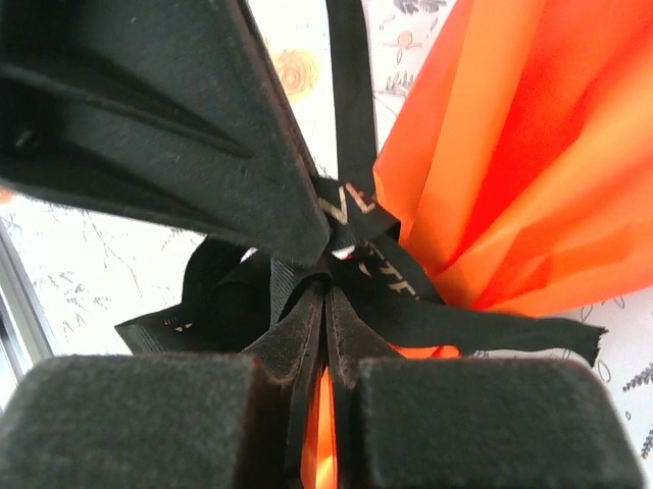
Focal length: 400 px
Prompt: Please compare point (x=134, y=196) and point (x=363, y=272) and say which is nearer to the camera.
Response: It's point (x=134, y=196).

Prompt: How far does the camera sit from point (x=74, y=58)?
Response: It's roughly 80 millimetres from the lens.

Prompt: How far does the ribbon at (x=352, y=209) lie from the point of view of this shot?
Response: The ribbon at (x=352, y=209) sits about 113 millimetres away.

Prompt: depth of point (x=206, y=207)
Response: 101 millimetres from the camera.

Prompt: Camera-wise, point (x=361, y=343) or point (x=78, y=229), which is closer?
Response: The closer one is point (x=361, y=343).

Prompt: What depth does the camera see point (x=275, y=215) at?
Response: Somewhere near 105 millimetres.

